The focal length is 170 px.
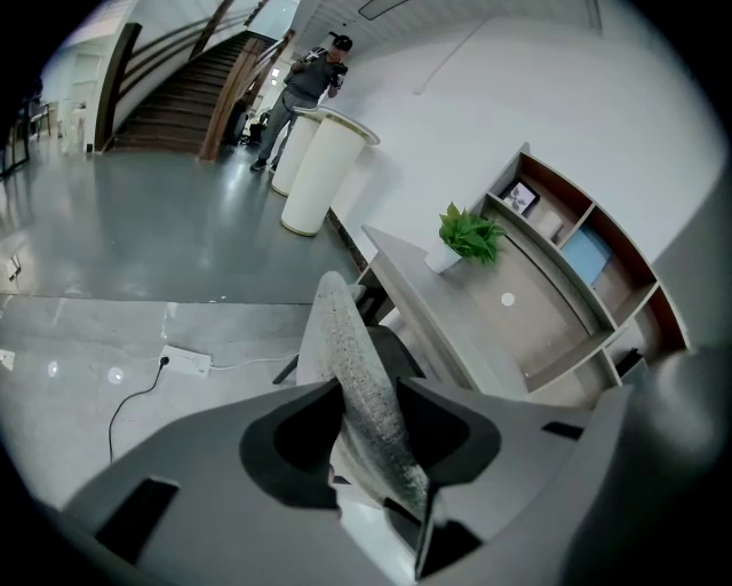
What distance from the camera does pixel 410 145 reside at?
879 mm

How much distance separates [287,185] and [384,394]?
175.5cm

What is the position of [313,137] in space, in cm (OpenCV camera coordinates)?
(-29.9, -89.1, 76.5)

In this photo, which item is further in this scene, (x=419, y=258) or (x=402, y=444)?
(x=419, y=258)

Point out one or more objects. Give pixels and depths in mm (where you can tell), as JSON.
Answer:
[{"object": "desk", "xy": [458, 308], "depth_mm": 460}, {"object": "white round column", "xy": [320, 172], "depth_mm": 837}, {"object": "potted plant", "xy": [469, 235], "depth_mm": 469}, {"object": "person", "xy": [303, 92]}]

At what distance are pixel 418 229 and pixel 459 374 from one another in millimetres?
756

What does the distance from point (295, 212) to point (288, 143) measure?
0.799 m

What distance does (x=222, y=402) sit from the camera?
1.513 ft

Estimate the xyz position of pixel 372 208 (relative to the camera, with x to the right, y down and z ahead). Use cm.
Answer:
(4.1, -58.2, 111.1)

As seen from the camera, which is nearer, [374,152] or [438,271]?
[438,271]

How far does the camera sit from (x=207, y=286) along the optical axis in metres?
0.506

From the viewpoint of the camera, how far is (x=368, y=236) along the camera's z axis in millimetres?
449

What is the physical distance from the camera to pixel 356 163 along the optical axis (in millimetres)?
1269

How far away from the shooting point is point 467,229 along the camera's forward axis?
1.540ft

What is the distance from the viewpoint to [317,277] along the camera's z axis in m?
0.876

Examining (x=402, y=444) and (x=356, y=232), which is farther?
(x=356, y=232)

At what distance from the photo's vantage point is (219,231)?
27.57 inches

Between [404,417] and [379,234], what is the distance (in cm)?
48.7
